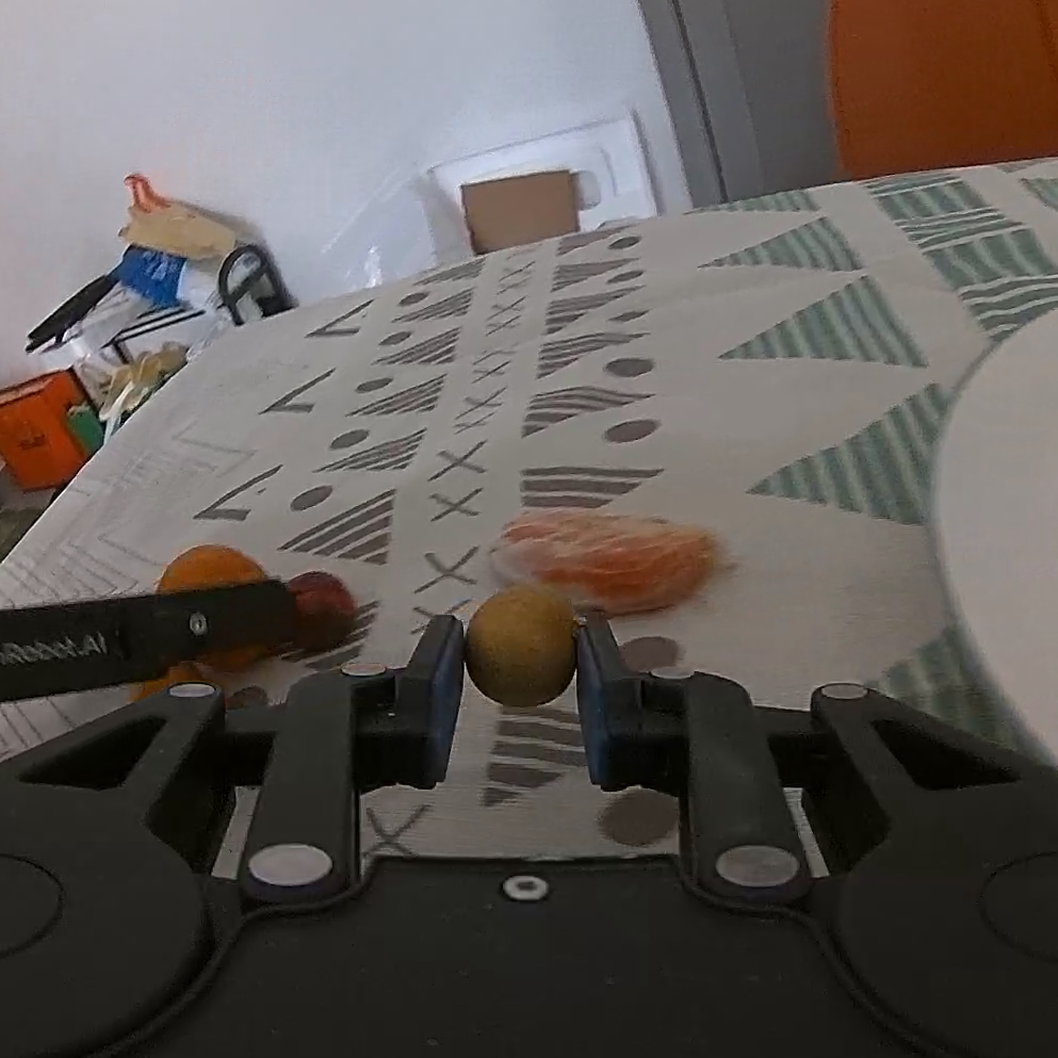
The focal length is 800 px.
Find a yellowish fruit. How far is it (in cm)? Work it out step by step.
Pixel: (523, 629)
Endpoints: (521, 585), (521, 706)
Size in pixels = 706 - 585 = 121 px
True size ≈ 2.0 cm
Depth = focal length · true size / size in pixels = 800 · 2.0 / 121 = 13.2 cm
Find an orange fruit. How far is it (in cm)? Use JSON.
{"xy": [227, 562], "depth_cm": 23.9}
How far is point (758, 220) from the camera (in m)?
0.400
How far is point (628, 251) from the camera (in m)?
0.414
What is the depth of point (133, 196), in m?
1.720
